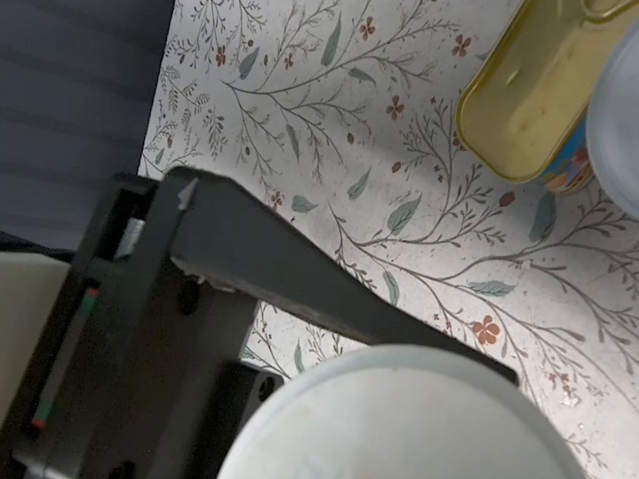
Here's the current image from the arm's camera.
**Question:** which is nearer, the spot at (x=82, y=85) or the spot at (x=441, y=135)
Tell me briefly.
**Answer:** The spot at (x=441, y=135) is nearer the lens.

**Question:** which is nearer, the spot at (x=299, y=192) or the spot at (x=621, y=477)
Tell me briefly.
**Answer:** The spot at (x=621, y=477) is nearer the lens.

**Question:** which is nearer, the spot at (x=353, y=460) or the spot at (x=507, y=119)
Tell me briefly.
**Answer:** The spot at (x=353, y=460) is nearer the lens.

